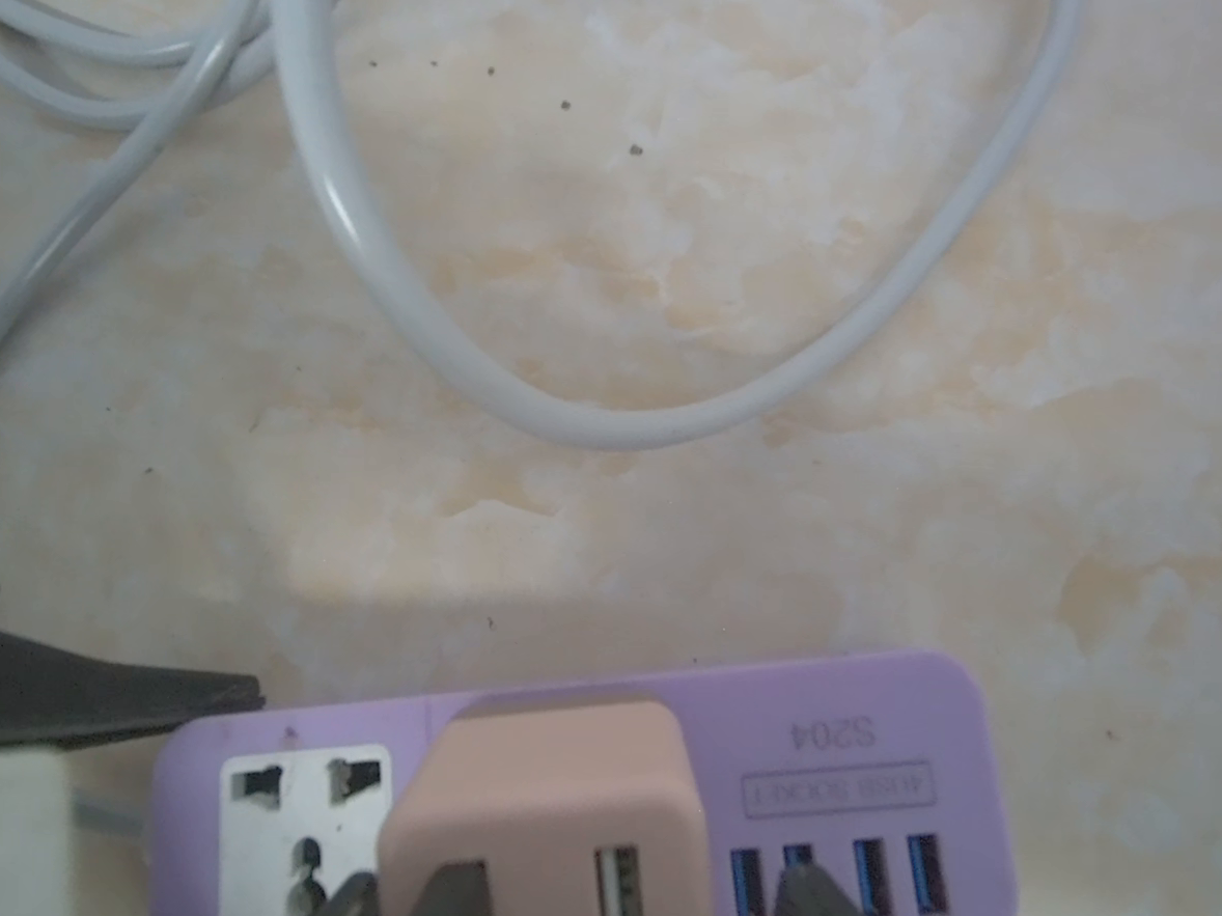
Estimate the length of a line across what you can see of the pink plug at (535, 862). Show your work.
Actual size ≈ 3.8 cm
Edge pixels: (380, 878), (708, 846)
Size in pixels = √((708 - 380)² + (878 - 846)²) = 330 px
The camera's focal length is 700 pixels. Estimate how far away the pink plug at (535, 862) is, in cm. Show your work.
Depth = focal length × actual size / size in pixels = 700 × 3.8 / 330 = 8.1 cm
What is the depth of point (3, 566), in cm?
17.3
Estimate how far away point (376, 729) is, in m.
0.129
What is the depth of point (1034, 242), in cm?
16.7
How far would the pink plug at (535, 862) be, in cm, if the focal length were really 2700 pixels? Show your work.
Depth = focal length × actual size / size in pixels = 2700 × 3.8 / 330 = 31.1 cm
